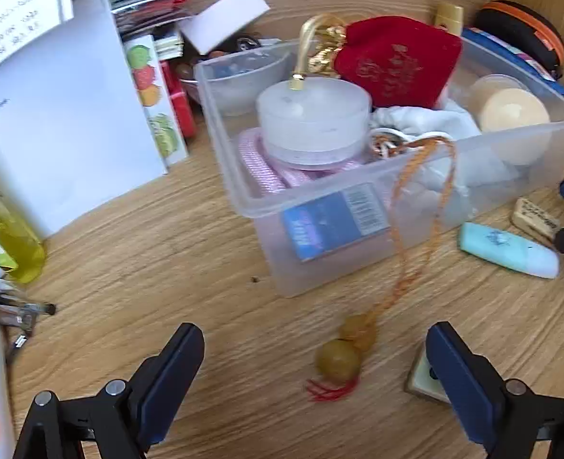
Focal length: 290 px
[request] At what distance from the camera does the light-blue tube seen at (509,250) appear?
[reply] Somewhere near 13.1 centimetres.
[request] Is the camera closer to the mahjong tile seen at (423,381) than to the point at (261,177)? True or false?
[reply] true
[request] Range to the point at (216,274)?
[reply] Close to 15.9 centimetres.
[request] Depth reading at the gourd charm seen at (339,360)?
[reply] I'd estimate 10.8 centimetres.
[request] closest to cam between the point at (386,450) and the point at (188,311)?
[reply] I'd say the point at (386,450).
[request] does the camera sit more than 20 centimetres from the point at (178,287)
True or false?
[reply] false
[request] Calculate the distance from the light-blue tube seen at (509,250) to the gourd charm seen at (339,360).
[reply] 11.7 centimetres or so.
[request] What distance is the point at (432,94) from the camera at?
[reply] Roughly 14.1 centimetres.
